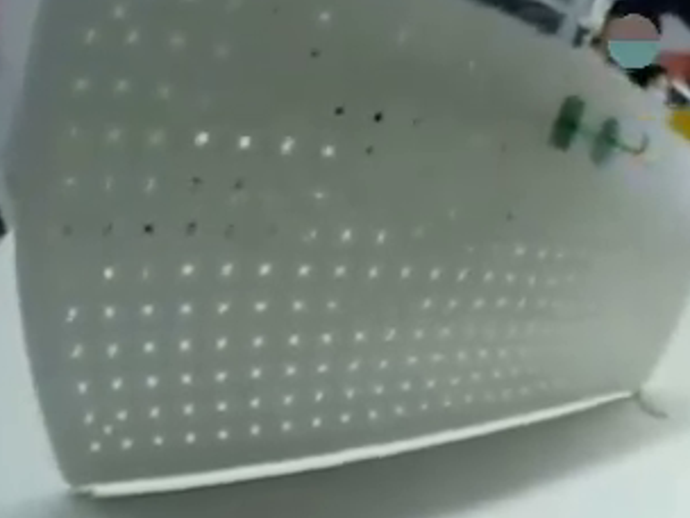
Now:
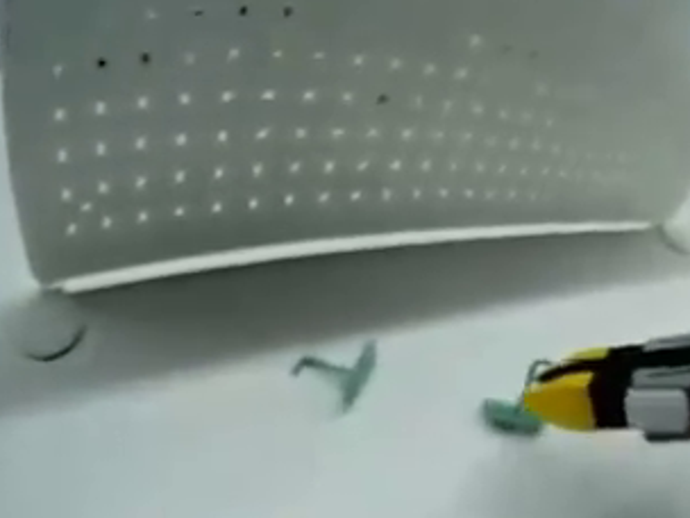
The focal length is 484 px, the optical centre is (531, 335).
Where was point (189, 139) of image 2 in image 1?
[193, 377]
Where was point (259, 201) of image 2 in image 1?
[261, 426]
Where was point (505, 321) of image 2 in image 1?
[493, 517]
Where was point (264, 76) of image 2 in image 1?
[253, 322]
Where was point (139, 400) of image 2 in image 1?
out of view
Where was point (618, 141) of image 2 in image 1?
[584, 329]
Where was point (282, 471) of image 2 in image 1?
out of view
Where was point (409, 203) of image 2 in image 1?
[396, 417]
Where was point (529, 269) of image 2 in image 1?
[514, 462]
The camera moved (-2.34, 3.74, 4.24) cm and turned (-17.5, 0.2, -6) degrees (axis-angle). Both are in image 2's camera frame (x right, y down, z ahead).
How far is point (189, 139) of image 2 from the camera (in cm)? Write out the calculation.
Match in image 1: (193, 377)
Lens distortion: too large to triangulate
Depth by eye ≈ 21.0 cm
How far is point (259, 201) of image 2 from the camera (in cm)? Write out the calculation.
Match in image 1: (261, 426)
Lens distortion: too large to triangulate
Depth by eye ≈ 27.5 cm
